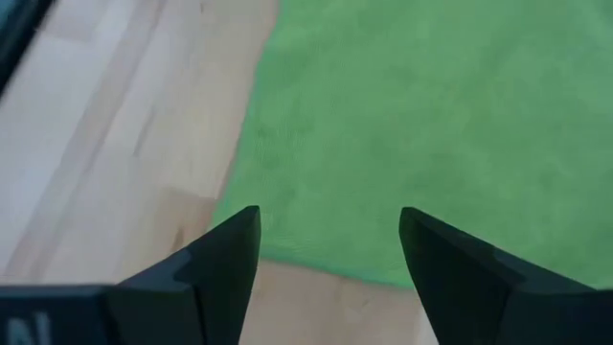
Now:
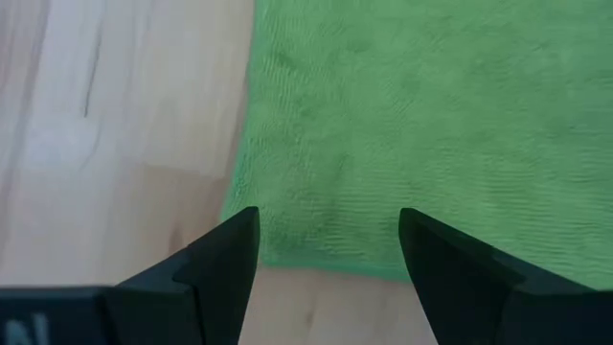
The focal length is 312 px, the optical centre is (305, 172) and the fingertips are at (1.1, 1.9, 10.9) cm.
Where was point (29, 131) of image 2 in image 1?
[93, 168]
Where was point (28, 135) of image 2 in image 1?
[92, 172]
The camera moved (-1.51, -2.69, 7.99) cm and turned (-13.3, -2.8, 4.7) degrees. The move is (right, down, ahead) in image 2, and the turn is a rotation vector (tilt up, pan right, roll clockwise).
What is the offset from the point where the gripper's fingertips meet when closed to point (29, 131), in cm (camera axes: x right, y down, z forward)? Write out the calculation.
Same point in image 1: (93, 168)
Lens distortion: small
With the camera's turn undone = (93, 168) rotated by (13.3, 2.8, -4.7) degrees = (107, 112)
Shift in x = 107 - 29 = 78 px
Pixels from centre = 107 - 305 = -198 px
Depth = (focal length · move right - pixels from centre · move ahead) / shift = (312 · (-1.51) - (-198) · 7.99) / 78 = (-471.12 - (-1582.02)) / 78 = 1110.9 / 78 = 14.2 cm
Right of the camera = (x - centre x) · depth / focal length = (29 - 305) · 14.2 / 312 = -12.6 cm
Down from the camera = (y - centre y) · depth / focal length = (131 - 172) · 14.2 / 312 = -1.9 cm
From the fingertips = (right, down, depth) - fingertips = (-12.6, -1.9, 14.2) - (1.1, 1.9, 10.9) = (-13.7, -3.8, 3.3) cm
Between the fingers? no
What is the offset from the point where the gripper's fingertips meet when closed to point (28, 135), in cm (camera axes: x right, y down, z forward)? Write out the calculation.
Same point in image 1: (92, 172)
Lens distortion: small
With the camera's turn undone = (92, 172) rotated by (13.3, 2.8, -4.7) degrees = (107, 116)
Shift in x = 107 - 28 = 79 px
Pixels from centre = 107 - 305 = -198 px
Depth = (focal length · move right - pixels from centre · move ahead) / shift = (312 · (-1.51) - (-198) · 7.99) / 79 = (-471.12 - (-1582.02)) / 79 = 1110.9 / 79 = 14.1 cm
Right of the camera ≈ -12.7 cm
Down from the camera ≈ -1.7 cm
From the fingertips = (right, down, depth) - fingertips = (-12.7, -1.7, 14.1) - (1.1, 1.9, 10.9) = (-13.8, -3.6, 3.2) cm
Between the fingers? no
